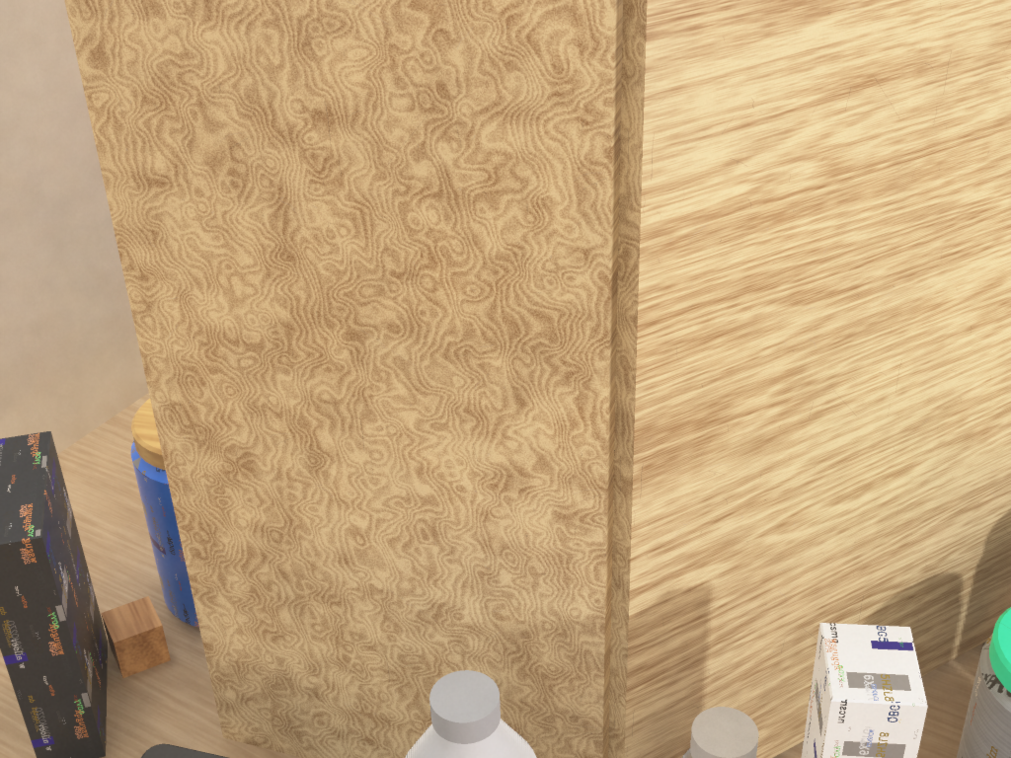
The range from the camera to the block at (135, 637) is 79.1 centimetres.
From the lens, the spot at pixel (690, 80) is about 47.3 centimetres away.
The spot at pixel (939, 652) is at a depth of 77.7 centimetres.
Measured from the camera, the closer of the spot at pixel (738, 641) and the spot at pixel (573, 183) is the spot at pixel (573, 183).
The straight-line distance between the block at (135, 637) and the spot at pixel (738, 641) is 36.4 centimetres.
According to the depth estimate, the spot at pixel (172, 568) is 80.8 centimetres from the camera.
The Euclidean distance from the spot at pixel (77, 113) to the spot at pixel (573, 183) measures 67.4 centimetres.
